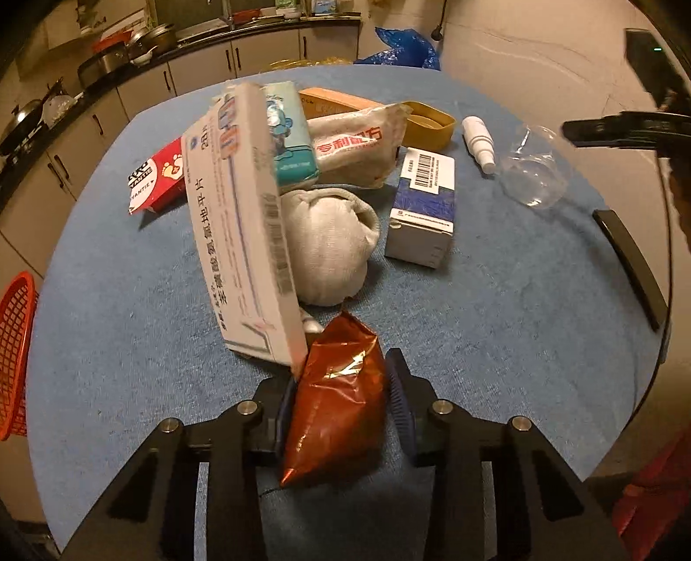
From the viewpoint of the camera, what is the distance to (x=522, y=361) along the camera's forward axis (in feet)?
0.409

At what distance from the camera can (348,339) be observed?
0.103 meters

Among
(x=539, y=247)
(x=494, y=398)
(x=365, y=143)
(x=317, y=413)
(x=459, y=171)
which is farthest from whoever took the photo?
(x=459, y=171)

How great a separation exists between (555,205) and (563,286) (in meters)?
0.112

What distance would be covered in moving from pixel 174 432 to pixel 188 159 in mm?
104

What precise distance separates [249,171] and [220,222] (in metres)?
0.024

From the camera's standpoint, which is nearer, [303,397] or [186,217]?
[303,397]

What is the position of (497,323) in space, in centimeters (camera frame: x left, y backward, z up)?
(-8.9, -13.8, -2.4)

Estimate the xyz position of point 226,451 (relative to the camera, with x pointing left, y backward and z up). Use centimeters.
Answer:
(3.2, -5.6, -4.5)

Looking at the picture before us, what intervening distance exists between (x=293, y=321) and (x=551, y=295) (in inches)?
6.84

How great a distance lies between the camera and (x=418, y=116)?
0.254m

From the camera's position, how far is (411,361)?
0.126 meters

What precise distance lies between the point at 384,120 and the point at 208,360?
165 millimetres

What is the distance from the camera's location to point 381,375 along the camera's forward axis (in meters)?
0.100

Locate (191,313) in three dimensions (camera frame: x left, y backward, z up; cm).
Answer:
(8.7, -13.4, -1.8)

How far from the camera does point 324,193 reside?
0.395 ft

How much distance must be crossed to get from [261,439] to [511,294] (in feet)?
0.523

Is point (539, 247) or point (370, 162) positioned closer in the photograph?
point (370, 162)

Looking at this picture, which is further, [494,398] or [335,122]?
[335,122]

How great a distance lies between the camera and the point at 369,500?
8.9 centimetres

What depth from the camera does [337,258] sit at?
117mm

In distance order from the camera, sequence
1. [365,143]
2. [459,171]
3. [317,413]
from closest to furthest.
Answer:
[317,413] < [365,143] < [459,171]

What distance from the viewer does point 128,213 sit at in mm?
179
